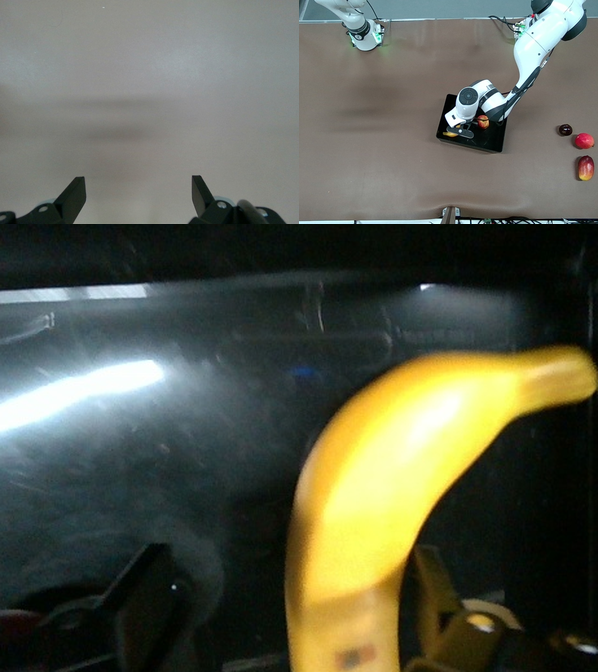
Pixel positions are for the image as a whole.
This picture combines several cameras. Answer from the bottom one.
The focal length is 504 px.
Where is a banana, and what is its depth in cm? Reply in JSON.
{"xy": [383, 490], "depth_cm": 13.0}
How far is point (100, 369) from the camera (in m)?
0.173
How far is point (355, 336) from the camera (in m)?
0.172
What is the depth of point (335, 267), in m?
0.168
